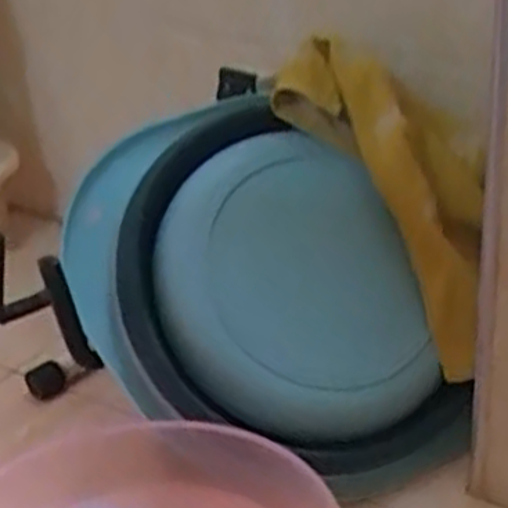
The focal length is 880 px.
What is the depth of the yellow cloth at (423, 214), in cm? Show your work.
Edge pixels: (278, 71), (473, 378)
Physical size ≈ 31.8 cm
Apparent size = √((473 - 278)² + (378 - 71)²) = 364 px
Distance = focal length × physical size / apparent size = 880 × 31.8 / 364 = 76.9 cm
